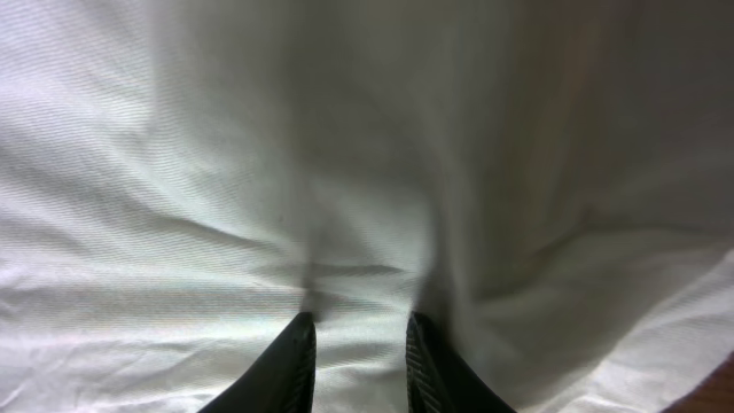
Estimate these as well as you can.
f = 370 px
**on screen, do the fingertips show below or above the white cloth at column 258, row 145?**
below

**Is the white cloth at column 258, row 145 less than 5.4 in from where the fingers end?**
yes

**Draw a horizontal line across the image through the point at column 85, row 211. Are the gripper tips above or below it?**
below

